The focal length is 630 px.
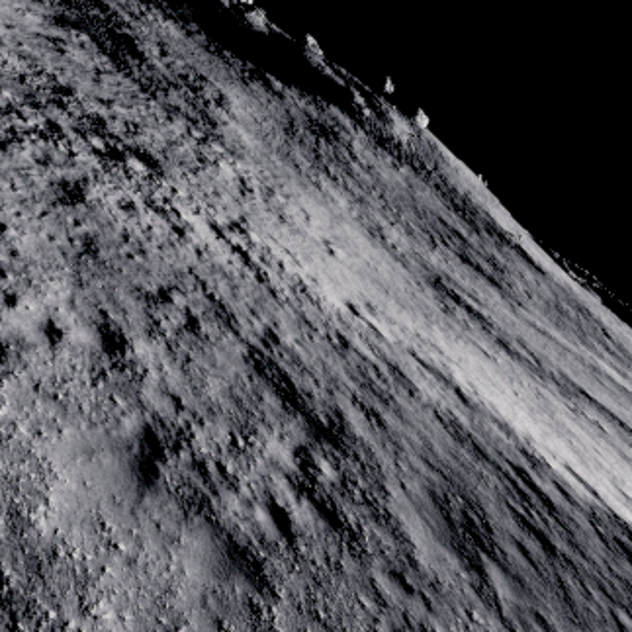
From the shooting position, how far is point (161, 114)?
31130 mm

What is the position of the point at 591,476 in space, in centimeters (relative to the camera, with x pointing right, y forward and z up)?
(821, 1952, -486)

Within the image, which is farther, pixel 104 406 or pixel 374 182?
pixel 374 182

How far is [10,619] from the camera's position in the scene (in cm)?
498

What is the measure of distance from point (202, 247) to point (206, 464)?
29.7ft

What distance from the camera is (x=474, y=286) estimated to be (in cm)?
4551

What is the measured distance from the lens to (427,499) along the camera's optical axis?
11325 millimetres

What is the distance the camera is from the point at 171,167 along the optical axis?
2308cm

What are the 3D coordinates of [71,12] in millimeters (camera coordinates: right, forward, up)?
(-16011, 40162, 19667)

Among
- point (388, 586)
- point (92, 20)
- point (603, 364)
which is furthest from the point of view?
point (603, 364)

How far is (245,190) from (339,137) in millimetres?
35059

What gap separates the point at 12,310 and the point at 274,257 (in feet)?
40.2

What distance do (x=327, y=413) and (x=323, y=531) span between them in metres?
3.42

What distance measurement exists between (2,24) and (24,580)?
30.4 meters

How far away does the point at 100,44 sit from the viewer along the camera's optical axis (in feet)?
125

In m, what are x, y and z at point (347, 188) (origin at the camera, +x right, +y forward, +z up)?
(2.09, 46.83, 9.29)

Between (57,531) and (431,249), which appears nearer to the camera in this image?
(57,531)

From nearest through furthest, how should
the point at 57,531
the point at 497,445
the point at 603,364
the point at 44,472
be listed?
the point at 57,531 < the point at 44,472 < the point at 497,445 < the point at 603,364

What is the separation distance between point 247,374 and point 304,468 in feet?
7.50

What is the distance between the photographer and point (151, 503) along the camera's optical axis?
7.05 m

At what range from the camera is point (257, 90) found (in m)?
55.2

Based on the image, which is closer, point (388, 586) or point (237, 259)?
point (388, 586)

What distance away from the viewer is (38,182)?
13184mm
